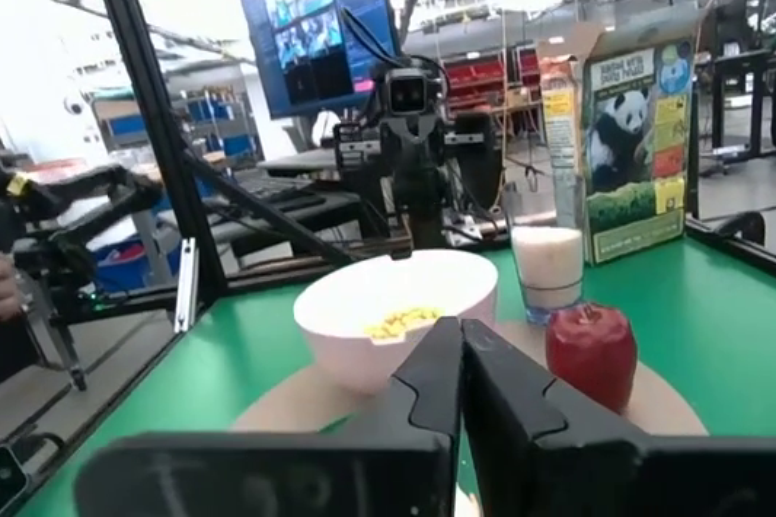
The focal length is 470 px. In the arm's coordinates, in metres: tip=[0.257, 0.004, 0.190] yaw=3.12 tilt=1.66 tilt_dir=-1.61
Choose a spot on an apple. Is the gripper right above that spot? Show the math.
Apple: pixel (590, 335)
Going straight down, the gripper lands: below the picture
Gap right in the picture ≈ 0.092 m
Gap up in the picture ≈ 0.199 m
Picture right, in the arm's axes = (cos(yaw), sin(yaw)) = (cos(3.12), sin(3.12)) = (-1.000, 0.022)
Picture up, in the arm's axes = (-sin(yaw), cos(yaw)) = (-0.022, -1.000)
Move = gap right · picture right + gap up · picture up = 0.092 · (-1.000, 0.022) + 0.199 · (-0.022, -1.000) = (-0.096, -0.197) m
Target = tip + move = (0.257, 0.004) + (-0.096, -0.197) = (0.161, -0.193) m
Distance to move = √((-0.096)² + (-0.197)²) = 0.219 m
Lined up (within 0.02 m)? 0.219 ≥ 0.02, so no
